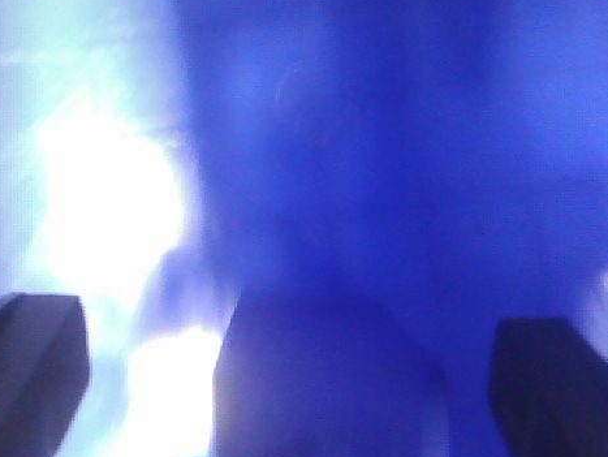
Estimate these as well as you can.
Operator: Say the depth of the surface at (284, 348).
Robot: About 13.8 cm from the camera.
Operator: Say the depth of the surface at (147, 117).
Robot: About 18.0 cm from the camera.
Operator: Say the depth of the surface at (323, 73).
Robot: About 18.1 cm from the camera.
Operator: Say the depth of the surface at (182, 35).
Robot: About 17.9 cm from the camera.
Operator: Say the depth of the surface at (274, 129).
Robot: About 18.3 cm from the camera.
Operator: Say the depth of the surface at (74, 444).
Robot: About 18.2 cm from the camera.
